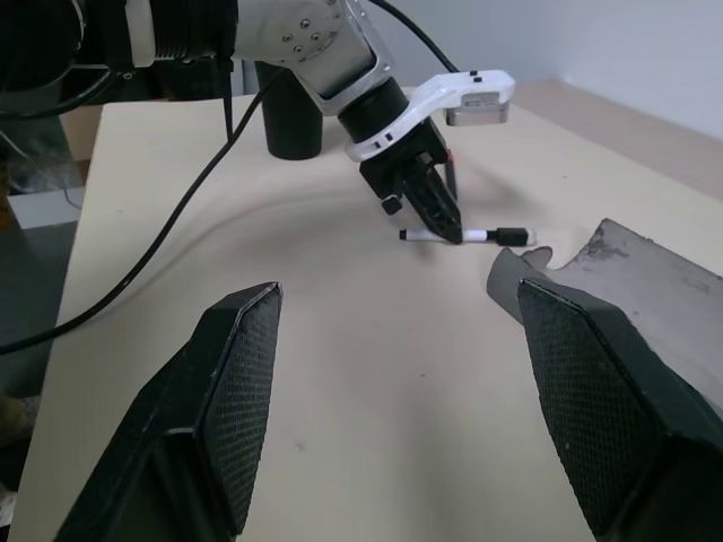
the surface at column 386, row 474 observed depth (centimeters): 19.2
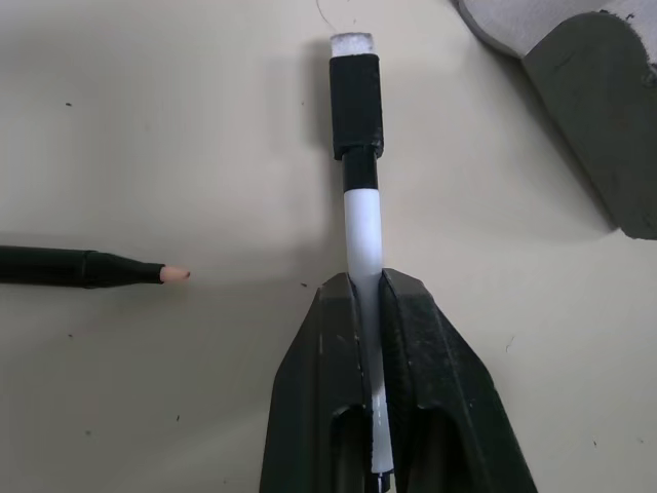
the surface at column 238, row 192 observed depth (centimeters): 10.5
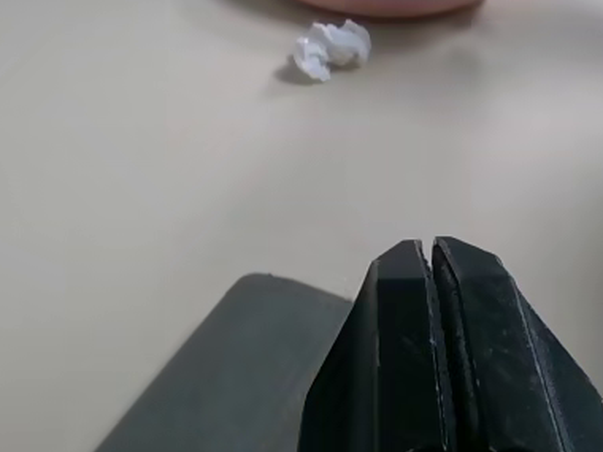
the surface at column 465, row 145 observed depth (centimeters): 29.3
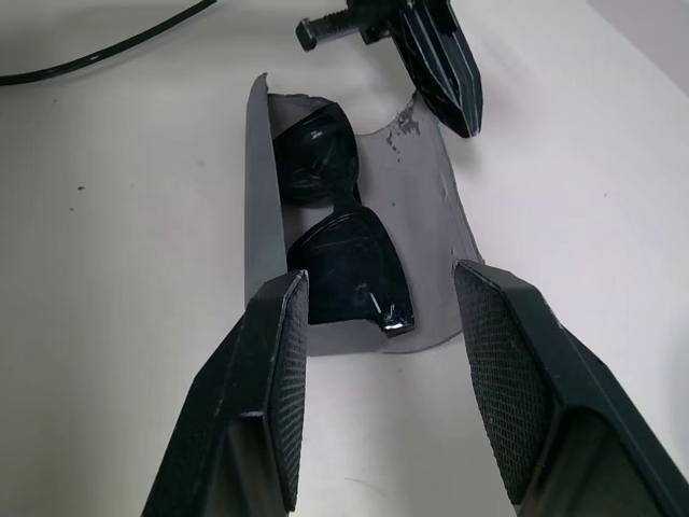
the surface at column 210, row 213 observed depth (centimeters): 22.2
